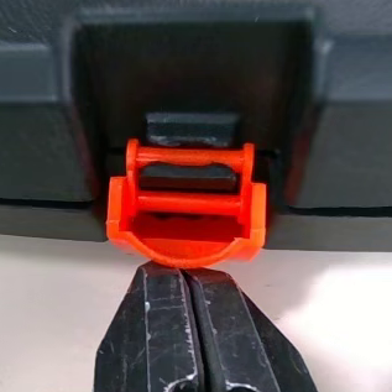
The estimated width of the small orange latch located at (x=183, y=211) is 0.026 meters.
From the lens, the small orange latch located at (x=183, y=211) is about 0.085 meters away.
